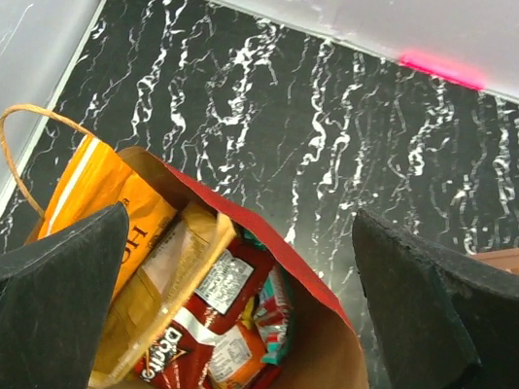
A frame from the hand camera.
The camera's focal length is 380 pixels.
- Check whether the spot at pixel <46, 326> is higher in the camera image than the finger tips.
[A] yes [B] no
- B
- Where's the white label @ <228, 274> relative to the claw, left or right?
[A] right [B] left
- B
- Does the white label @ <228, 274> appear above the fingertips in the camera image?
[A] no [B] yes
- A
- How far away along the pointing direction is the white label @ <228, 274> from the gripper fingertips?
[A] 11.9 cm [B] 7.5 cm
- B
